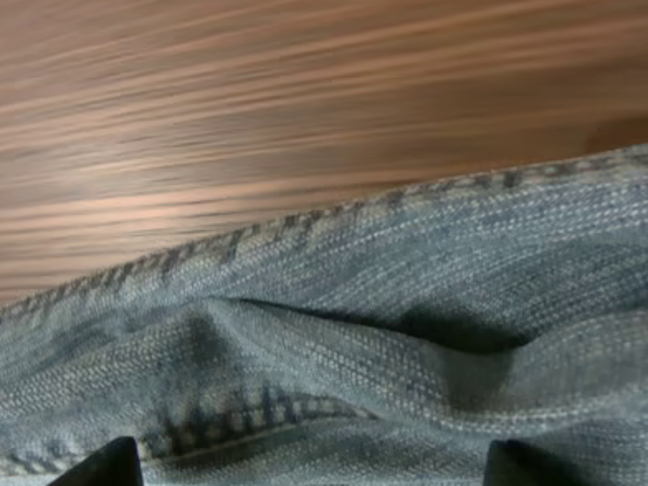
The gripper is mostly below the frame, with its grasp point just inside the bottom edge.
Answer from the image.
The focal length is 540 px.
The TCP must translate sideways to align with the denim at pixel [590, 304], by 0.042 m right.
